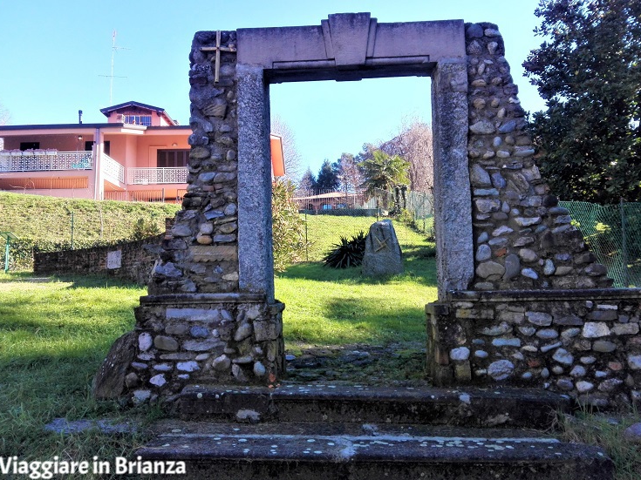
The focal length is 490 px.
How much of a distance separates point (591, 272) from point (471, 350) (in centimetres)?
113

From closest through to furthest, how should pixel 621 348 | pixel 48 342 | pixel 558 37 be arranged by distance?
pixel 621 348, pixel 48 342, pixel 558 37

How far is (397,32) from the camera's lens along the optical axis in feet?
13.5

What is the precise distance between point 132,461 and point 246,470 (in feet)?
2.32

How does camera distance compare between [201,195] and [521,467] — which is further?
[201,195]

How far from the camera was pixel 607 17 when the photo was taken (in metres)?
9.56

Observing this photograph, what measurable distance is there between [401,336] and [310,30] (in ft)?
13.0

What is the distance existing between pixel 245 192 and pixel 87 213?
1537cm

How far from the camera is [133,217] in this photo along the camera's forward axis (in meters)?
17.9

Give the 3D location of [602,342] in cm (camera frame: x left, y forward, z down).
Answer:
(-214, 372, 78)

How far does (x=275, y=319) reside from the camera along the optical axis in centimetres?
407

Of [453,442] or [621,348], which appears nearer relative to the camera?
[453,442]

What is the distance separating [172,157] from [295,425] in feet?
69.6

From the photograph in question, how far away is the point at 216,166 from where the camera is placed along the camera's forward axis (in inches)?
165

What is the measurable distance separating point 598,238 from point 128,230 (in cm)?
1415

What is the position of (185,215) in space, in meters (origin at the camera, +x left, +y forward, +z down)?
(1.14, 4.15, -0.21)

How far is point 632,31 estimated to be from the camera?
9.33m

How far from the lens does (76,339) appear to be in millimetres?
5754

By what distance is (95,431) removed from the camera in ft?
10.9

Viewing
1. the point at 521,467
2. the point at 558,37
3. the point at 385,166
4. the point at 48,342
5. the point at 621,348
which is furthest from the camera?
the point at 385,166

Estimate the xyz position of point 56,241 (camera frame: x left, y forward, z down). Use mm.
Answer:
(8172, 15238, 54)

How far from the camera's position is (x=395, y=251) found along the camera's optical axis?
1245 cm
